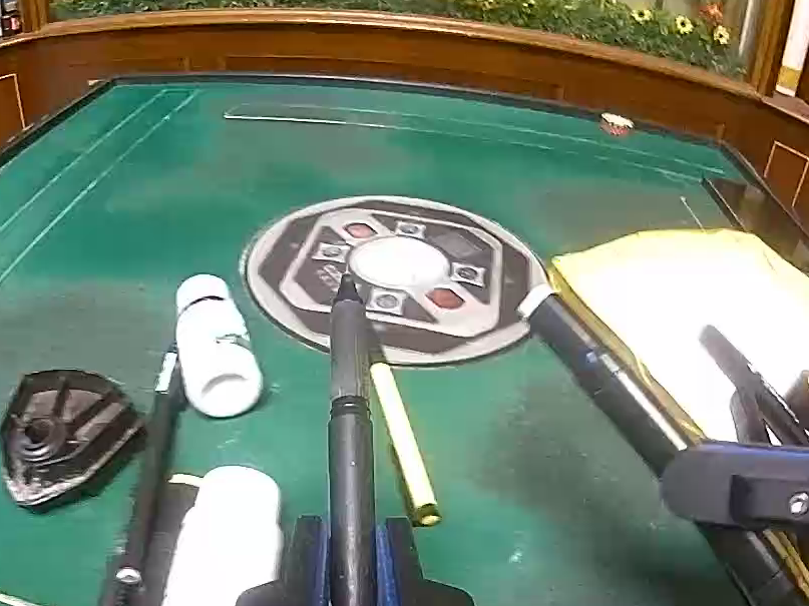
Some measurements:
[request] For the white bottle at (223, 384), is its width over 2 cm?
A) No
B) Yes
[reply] B
